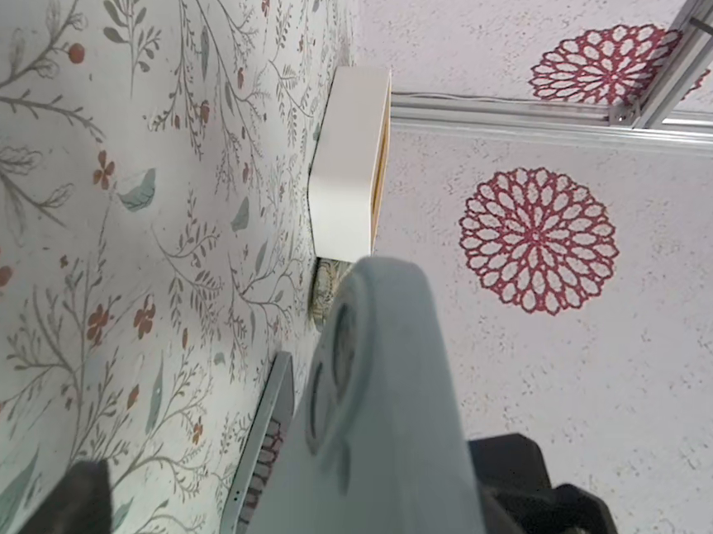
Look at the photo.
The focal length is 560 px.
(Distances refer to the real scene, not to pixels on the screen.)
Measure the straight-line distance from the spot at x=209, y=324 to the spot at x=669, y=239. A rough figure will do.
75 cm
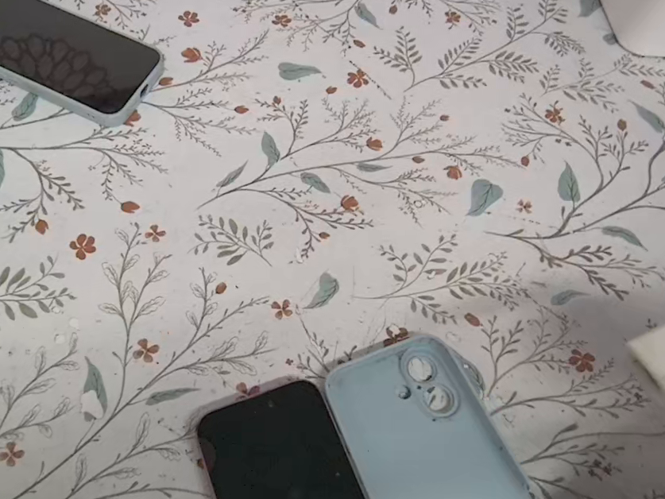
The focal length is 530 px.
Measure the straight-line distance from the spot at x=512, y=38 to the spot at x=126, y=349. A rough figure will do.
38 cm
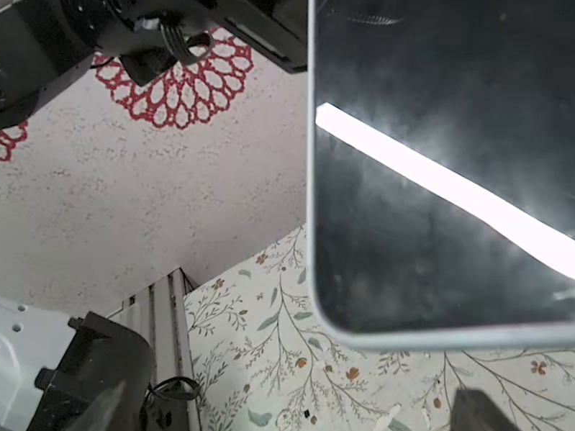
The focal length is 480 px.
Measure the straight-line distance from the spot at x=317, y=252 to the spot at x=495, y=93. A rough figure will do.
4 cm
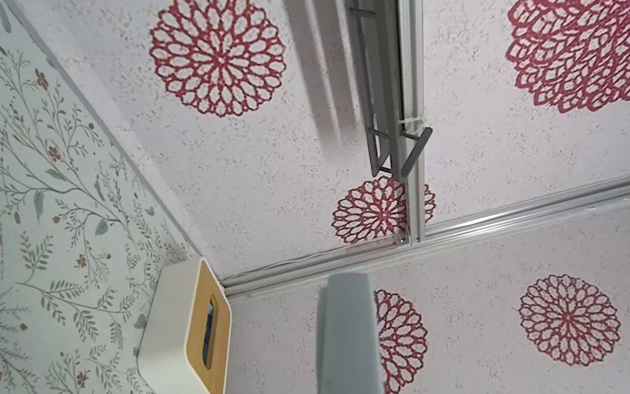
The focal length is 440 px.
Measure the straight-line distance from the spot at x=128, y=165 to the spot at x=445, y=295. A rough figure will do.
60 cm
